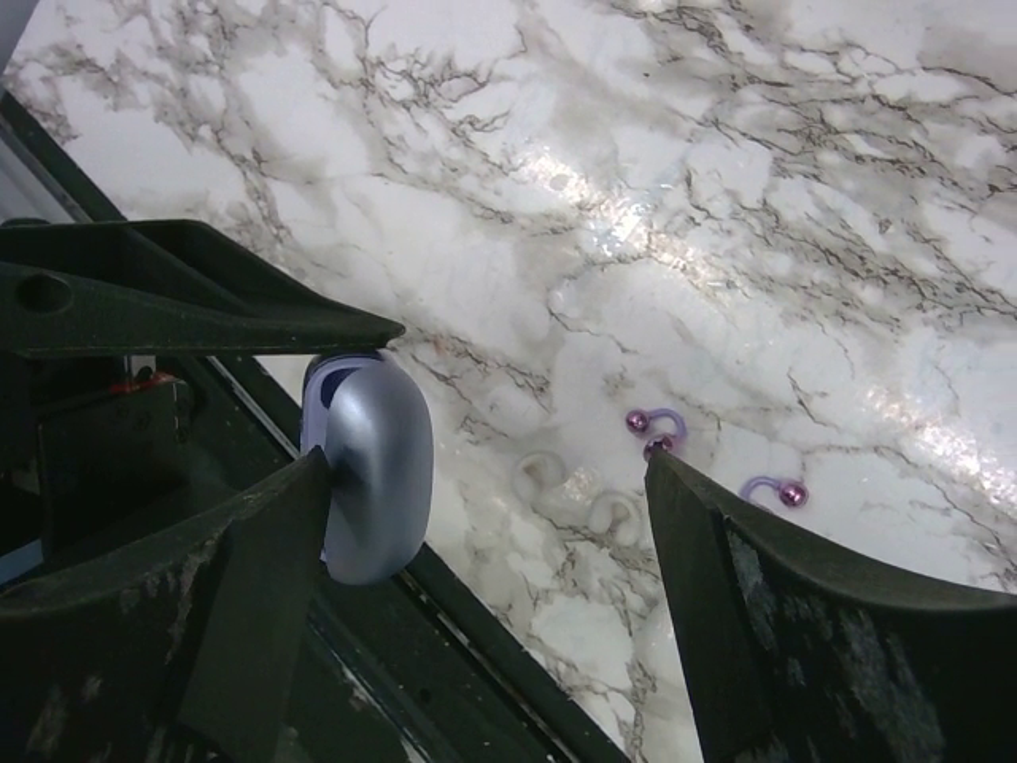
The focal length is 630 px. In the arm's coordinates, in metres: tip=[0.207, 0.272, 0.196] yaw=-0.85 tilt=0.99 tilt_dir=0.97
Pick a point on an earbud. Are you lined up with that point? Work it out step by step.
Earbud: at (366, 409)
Going straight down, the gripper lands at: (626, 446)
Offset right in the image: about -0.029 m
Offset up in the image: about 0.014 m
Image right, in the arm's axes = (cos(yaw), sin(yaw)) = (cos(-0.85), sin(-0.85)) = (0.660, -0.751)
Image up, in the arm's axes = (-sin(yaw), cos(yaw)) = (0.751, 0.660)
Move = offset right * image right + offset up * image up = -0.029 * (0.660, -0.751) + 0.014 * (0.751, 0.660) = (-0.009, 0.031) m
New position = tip + move = (0.207, 0.272) + (-0.009, 0.031) = (0.198, 0.303) m
Distance to move = sqrt((-0.009)^2 + 0.031^2) = 0.032 m
Lined up (within 0.02 m)? 0.032 >= 0.02, so no
